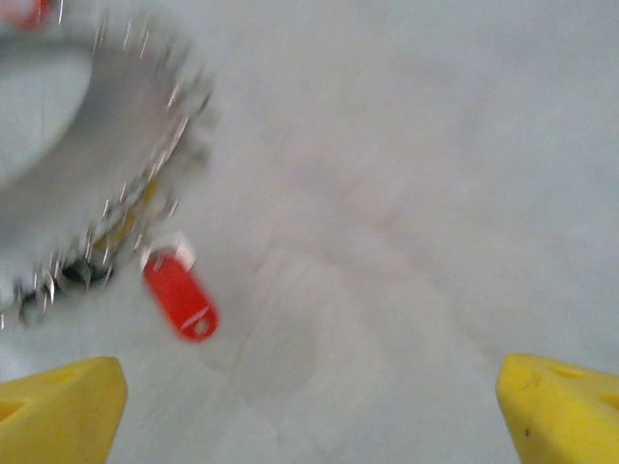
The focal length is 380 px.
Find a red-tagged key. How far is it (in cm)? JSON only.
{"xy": [188, 306], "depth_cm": 18.8}
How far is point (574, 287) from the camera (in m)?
0.248
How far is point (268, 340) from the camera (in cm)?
20.1
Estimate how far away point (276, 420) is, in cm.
19.5
